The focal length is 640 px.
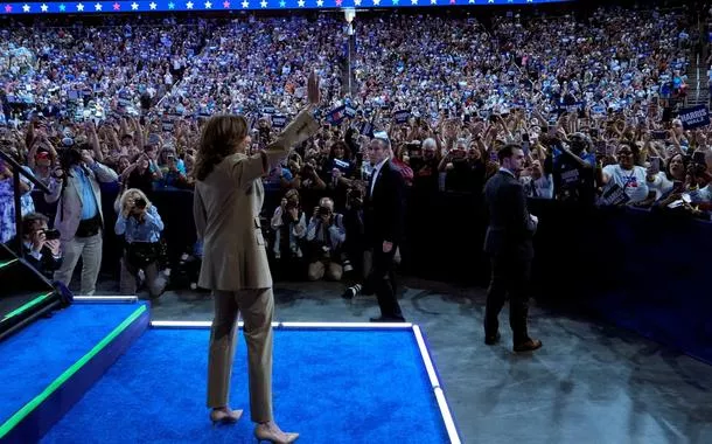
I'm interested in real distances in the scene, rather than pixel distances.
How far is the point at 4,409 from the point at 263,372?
1.37 m

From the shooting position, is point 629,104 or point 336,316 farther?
point 629,104

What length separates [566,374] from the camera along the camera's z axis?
5.36 m

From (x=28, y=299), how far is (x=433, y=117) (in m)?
16.0

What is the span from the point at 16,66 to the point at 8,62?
415 millimetres

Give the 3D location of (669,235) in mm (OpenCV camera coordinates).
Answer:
(2866, 123, 5848)

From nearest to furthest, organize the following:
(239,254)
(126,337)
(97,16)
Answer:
1. (239,254)
2. (126,337)
3. (97,16)

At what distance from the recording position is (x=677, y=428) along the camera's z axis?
4.39m

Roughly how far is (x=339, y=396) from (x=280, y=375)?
533mm

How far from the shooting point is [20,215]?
497cm

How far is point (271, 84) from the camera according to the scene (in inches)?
1030

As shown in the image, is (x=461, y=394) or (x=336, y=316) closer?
(x=461, y=394)

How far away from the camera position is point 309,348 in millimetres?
5008

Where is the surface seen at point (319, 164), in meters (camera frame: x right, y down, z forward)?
(-0.59, -0.92, 10.19)

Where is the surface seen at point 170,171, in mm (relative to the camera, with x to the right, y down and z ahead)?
(-2514, -690, 8688)

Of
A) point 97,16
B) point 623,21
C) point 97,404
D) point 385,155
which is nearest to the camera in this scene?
point 97,404

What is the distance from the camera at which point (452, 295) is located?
7.93 meters

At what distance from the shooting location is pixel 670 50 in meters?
24.1

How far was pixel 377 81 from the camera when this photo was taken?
26.1m

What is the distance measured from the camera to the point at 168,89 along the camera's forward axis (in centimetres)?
2664

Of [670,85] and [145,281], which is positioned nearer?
[145,281]

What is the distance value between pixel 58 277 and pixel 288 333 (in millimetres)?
2661

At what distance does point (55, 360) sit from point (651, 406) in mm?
4186
